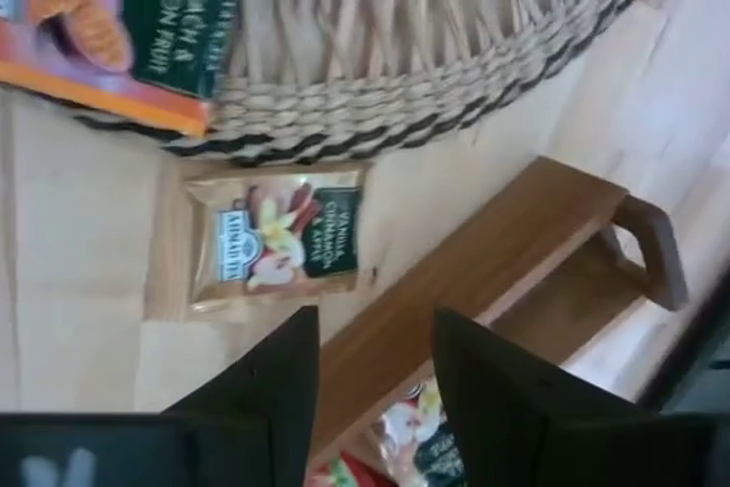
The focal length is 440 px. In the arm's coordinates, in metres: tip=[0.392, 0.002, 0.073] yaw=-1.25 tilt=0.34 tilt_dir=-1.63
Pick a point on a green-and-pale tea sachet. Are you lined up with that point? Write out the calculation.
Green-and-pale tea sachet: pixel (275, 240)
Going straight down, the gripper lands at: (299, 204)
Gap right in the image ≈ -0.011 m
Gap up in the image ≈ -0.014 m
Image right, in the arm's axes = (cos(yaw), sin(yaw)) = (cos(-1.25), sin(-1.25)) = (0.315, -0.949)
Image up, in the arm's axes = (-sin(yaw), cos(yaw)) = (0.949, 0.315)
Move = gap right · image right + gap up · image up = -0.011 · (0.315, -0.949) + (-0.014) · (0.949, 0.315) = (-0.017, 0.006) m
Goal = tip + move = (0.392, 0.002) + (-0.017, 0.006) = (0.375, 0.008) m
Length of the move = √((-0.017)² + 0.006²) = 0.018 m
Lined up (within 0.02 m)? 0.018 < 0.02, so yes
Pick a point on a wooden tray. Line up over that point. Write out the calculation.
Wooden tray: pixel (515, 265)
Going straight down, the gripper lands at: (299, 204)
Gap right in the image ≈ 0.084 m
Gap up in the image ≈ -0.027 m
Image right, in the arm's axes = (cos(yaw), sin(yaw)) = (cos(-1.25), sin(-1.25)) = (0.315, -0.949)
Image up, in the arm's axes = (-sin(yaw), cos(yaw)) = (0.949, 0.315)
Move = gap right · image right + gap up · image up = 0.084 · (0.315, -0.949) + (-0.027) · (0.949, 0.315) = (0.001, -0.088) m
Goal = tip + move = (0.392, 0.002) + (0.001, -0.088) = (0.393, -0.086) m
Length of the move = √(0.001² + (-0.088)²) = 0.088 m
Lined up before moving (within 0.02 m)? 0.088 ≥ 0.02, so no
